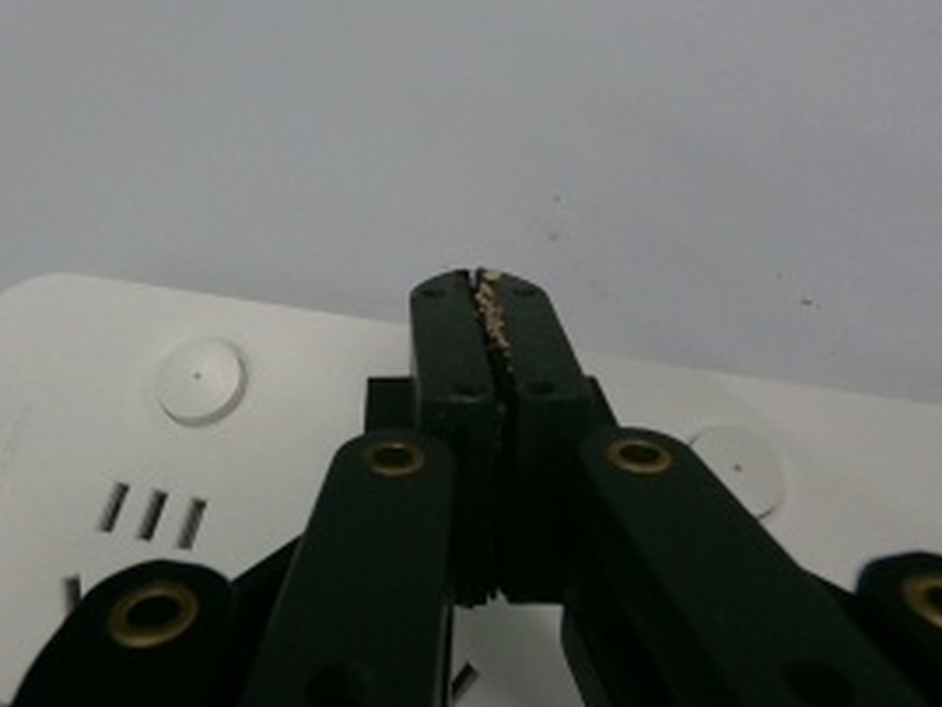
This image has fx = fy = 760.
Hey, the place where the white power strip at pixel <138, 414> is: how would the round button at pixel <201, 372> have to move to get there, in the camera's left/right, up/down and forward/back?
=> Left 10 mm, down 7 mm, back 2 mm
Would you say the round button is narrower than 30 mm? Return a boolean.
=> True
